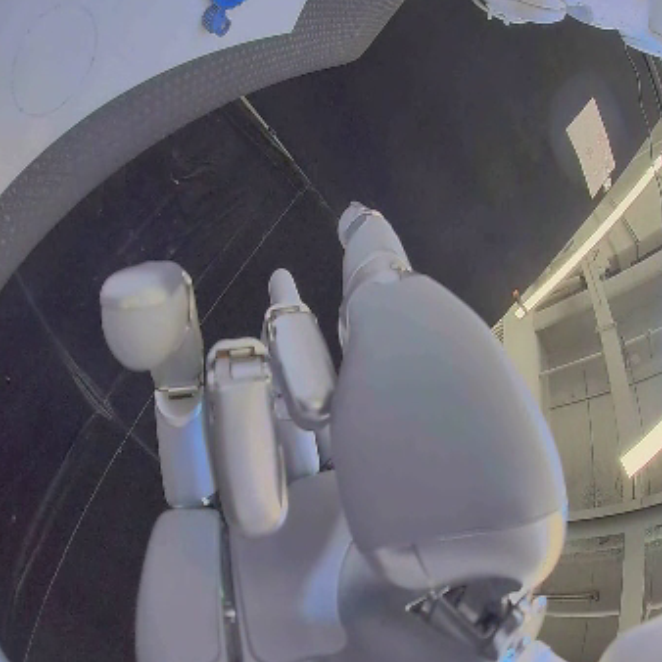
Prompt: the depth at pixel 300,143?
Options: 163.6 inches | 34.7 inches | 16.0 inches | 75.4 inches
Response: 34.7 inches

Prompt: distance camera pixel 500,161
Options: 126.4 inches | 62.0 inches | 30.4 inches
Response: 30.4 inches

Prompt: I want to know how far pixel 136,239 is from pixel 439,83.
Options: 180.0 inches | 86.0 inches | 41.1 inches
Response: 41.1 inches

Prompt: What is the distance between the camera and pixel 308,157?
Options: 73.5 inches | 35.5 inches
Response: 35.5 inches

